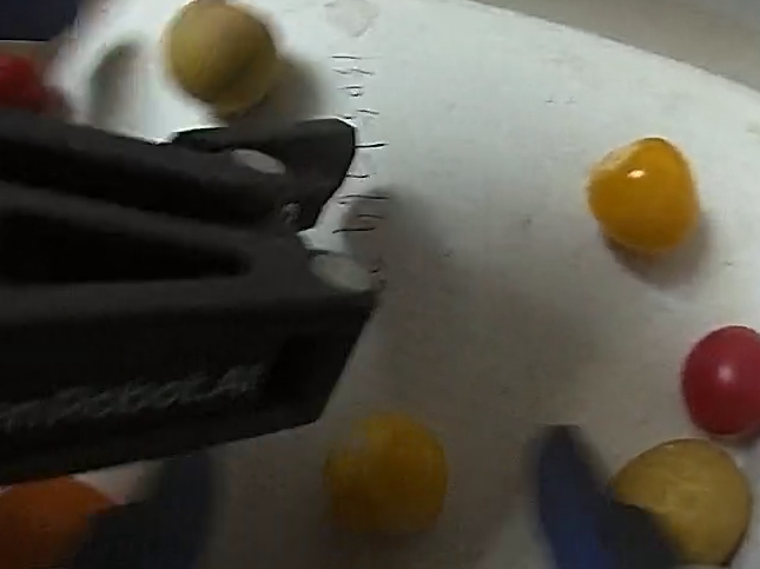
- Is it wrong to say that the red tomato at 734,381 sits left of the yellow fruit at 387,475 from the camera's point of view? Return JSON.
- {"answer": "yes"}
- Someone behind the camera has a finger on the yellow fruit at 387,475. Should I tell them to slide it left or right to reach the red tomato at 734,381? Return JSON.
- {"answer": "right"}
- After a quarter turn clockwise of the image, which of the red tomato at 734,381 or the yellow fruit at 387,475 lies closer to the left edge? Return JSON.
- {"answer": "the yellow fruit"}
